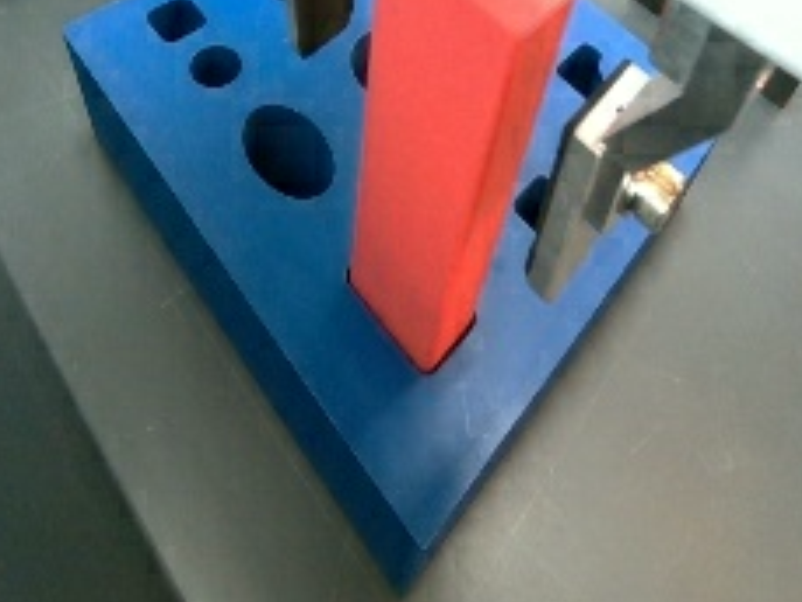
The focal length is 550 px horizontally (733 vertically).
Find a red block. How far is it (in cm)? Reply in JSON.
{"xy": [471, 15], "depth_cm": 11.9}
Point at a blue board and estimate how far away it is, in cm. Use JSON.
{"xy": [173, 71], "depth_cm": 24.1}
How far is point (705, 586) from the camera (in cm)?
21.1
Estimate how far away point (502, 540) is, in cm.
21.1
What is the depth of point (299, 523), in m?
0.205
